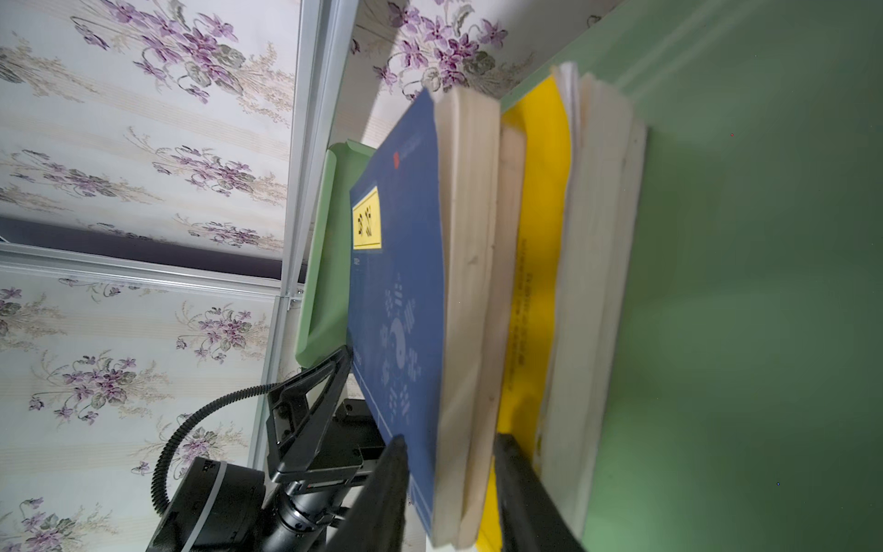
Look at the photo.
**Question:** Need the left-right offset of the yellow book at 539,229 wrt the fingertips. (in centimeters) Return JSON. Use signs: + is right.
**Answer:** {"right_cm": 2.8}

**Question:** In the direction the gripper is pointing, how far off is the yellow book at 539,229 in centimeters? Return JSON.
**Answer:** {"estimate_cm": 2.7}

